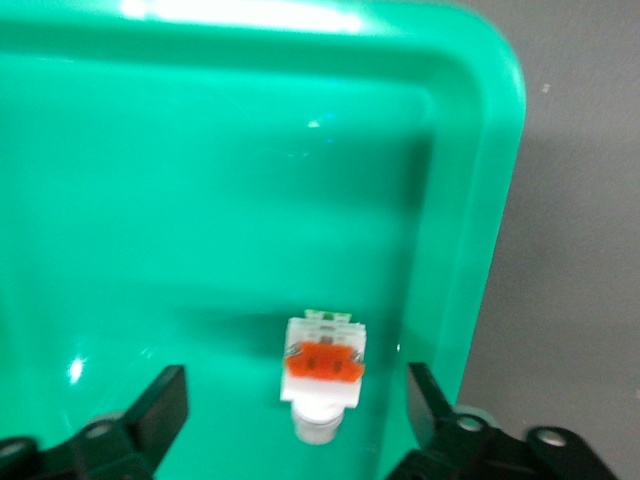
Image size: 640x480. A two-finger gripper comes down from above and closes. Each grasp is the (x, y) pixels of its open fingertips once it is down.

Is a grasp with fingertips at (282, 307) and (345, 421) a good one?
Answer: Yes

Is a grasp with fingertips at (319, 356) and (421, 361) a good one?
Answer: No

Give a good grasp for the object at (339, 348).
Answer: [[266, 362], [375, 375]]

